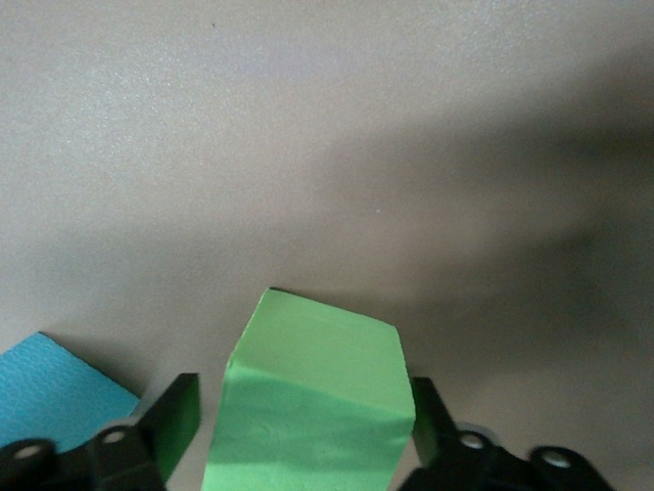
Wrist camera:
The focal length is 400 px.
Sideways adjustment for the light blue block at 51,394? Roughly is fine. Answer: 11 cm to the left
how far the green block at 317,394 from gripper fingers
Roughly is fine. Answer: About 5 cm
